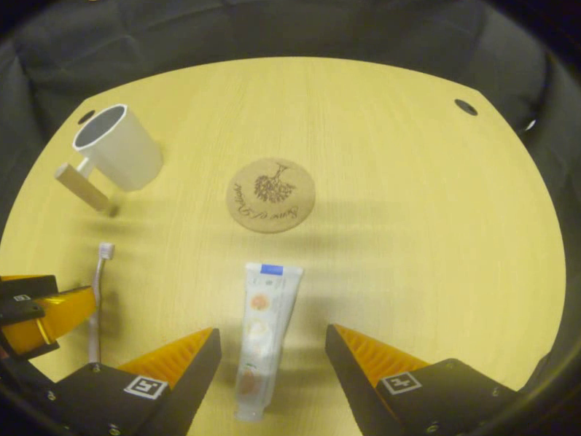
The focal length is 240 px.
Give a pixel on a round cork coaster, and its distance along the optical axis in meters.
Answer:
[271,194], 0.241 meters

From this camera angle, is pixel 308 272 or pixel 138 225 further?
pixel 138 225

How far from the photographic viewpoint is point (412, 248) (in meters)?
0.210

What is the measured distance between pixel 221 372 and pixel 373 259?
0.619 feet

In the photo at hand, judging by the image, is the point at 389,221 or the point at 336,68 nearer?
the point at 389,221

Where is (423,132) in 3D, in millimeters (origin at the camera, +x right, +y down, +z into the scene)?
(194, -141, 279)

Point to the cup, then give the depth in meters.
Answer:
(118, 147), 0.182 meters

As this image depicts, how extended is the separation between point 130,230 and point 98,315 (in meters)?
0.129

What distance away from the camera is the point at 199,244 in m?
0.223

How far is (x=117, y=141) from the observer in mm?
176

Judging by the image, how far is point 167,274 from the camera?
0.210m

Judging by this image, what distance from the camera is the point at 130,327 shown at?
18.2cm

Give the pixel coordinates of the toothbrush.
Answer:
[98,300]

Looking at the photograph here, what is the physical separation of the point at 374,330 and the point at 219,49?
691mm

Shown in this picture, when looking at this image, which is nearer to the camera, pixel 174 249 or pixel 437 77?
pixel 174 249

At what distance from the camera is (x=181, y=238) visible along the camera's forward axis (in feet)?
0.744

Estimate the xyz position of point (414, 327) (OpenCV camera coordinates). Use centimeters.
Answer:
(11.9, 11.4, 17.6)

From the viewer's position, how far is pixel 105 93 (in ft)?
1.469

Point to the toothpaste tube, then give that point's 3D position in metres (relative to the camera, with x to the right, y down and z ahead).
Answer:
(264, 339), at (-0.020, 0.116, 0.173)

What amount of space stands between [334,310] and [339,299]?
13 millimetres

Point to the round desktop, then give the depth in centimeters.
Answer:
[423,248], 21.0 centimeters

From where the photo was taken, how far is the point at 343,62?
382 mm
